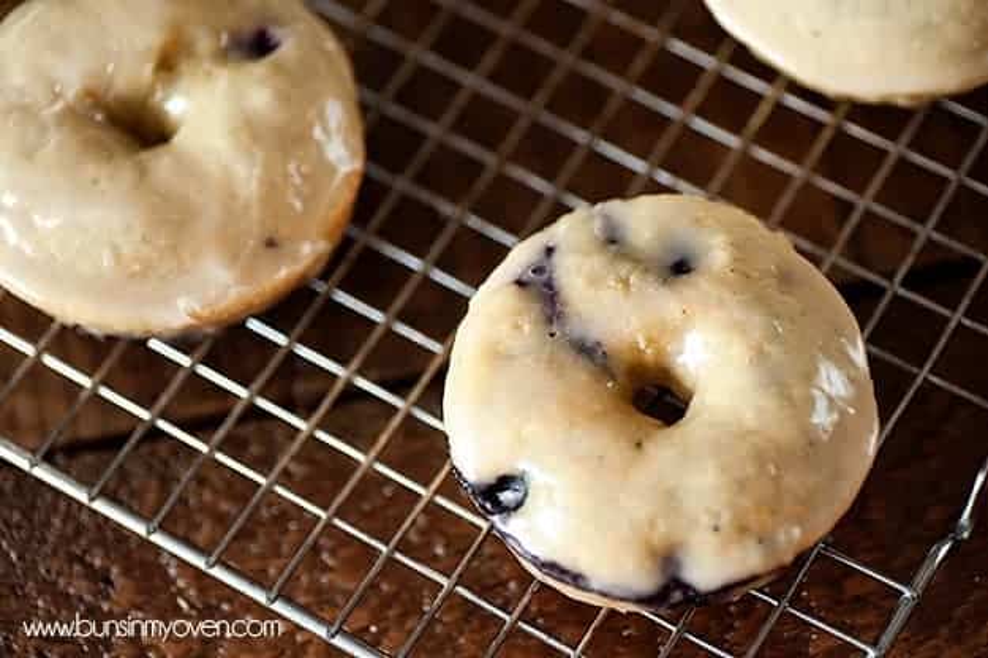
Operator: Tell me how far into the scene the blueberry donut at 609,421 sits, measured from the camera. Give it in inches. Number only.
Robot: 16.5
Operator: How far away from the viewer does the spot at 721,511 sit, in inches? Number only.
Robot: 16.1
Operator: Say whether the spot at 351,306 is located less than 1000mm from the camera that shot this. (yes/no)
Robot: yes
